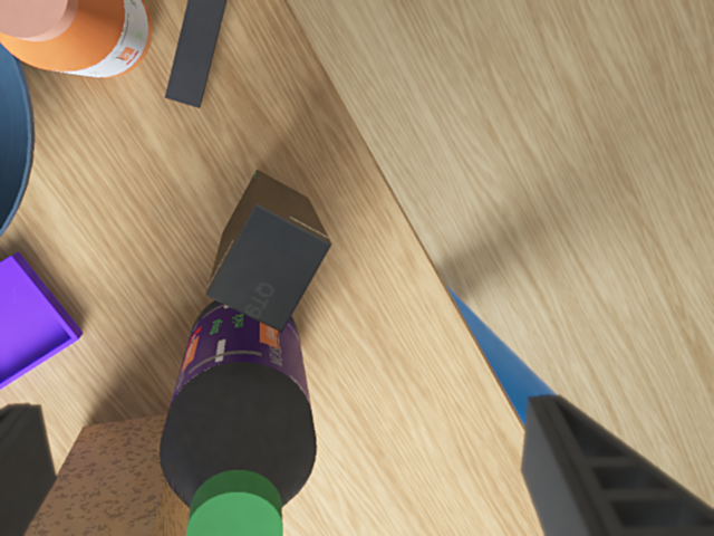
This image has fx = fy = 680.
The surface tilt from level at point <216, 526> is 0°.
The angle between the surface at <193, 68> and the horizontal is 0°.
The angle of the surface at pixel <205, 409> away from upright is 27°.
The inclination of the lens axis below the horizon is 74°.
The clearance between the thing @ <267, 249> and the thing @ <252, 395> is 2.1 centimeters.
